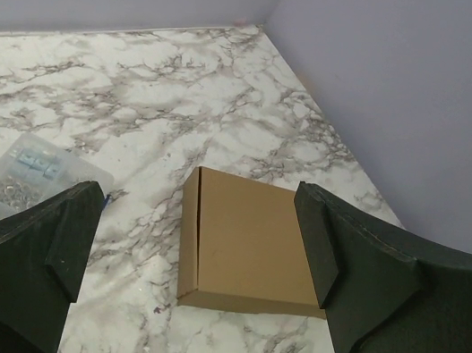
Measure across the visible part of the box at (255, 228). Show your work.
Real size ≈ 19.2 cm
Edge pixels: (250, 311), (259, 182)
Size in the image = sqrt((259 - 250)^2 + (311 - 182)^2) = 129 px
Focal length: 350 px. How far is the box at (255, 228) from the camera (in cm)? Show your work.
Distance from the camera = focal length * real size / size in the image = 350 * 19.2 / 129 = 52.1 cm
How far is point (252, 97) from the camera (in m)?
0.78
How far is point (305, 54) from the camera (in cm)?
91.3
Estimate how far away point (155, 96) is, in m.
0.66
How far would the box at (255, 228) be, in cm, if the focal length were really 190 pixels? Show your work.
Distance from the camera = focal length * real size / size in the image = 190 * 19.2 / 129 = 28.3 cm
